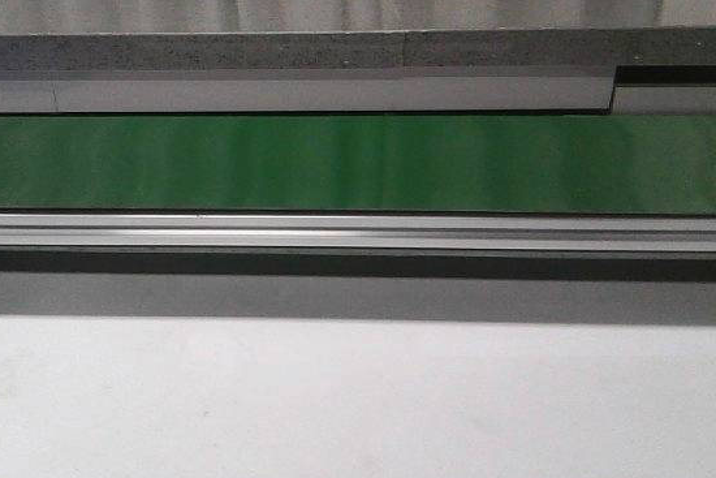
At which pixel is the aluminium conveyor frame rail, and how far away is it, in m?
(400, 232), 0.360 m
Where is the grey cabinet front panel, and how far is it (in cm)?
(434, 90), 67.9 cm
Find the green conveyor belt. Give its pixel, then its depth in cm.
(651, 163), 39.8 cm
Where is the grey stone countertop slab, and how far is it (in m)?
(149, 13), 1.290 m
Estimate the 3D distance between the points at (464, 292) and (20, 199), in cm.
27.2
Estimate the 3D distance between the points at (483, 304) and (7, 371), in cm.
27.2
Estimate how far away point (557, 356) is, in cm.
34.3
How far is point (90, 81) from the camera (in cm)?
69.2
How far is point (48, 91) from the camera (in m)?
0.700
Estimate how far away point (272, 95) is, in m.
0.695
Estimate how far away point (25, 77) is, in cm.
69.6
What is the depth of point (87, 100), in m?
0.699
